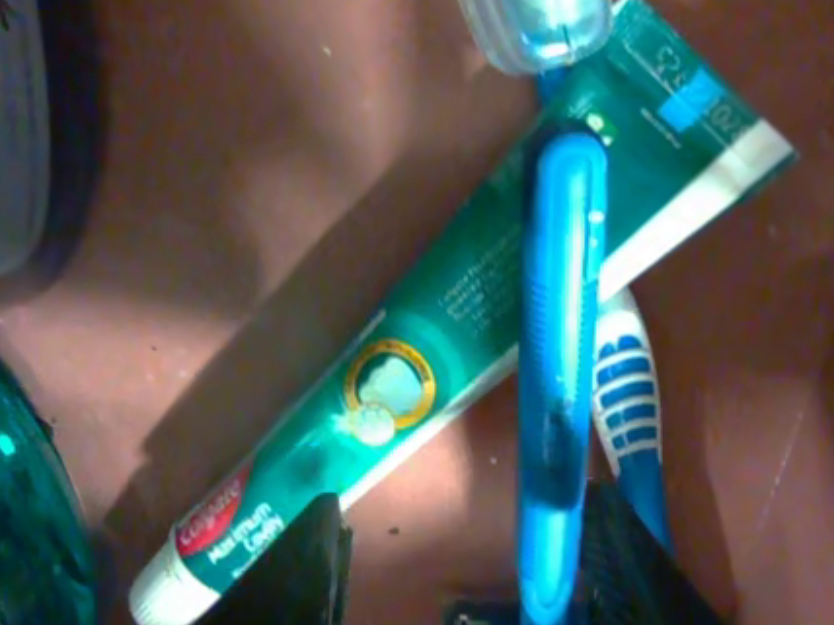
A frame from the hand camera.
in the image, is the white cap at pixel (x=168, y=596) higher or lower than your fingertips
lower

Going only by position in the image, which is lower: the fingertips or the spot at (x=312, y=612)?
the spot at (x=312, y=612)

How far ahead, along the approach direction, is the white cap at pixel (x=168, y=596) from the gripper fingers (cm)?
1.5

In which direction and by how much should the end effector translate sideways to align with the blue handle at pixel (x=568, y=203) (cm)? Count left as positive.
-1.8

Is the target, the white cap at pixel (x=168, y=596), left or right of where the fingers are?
left

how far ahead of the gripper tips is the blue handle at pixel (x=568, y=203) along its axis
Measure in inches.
0.5

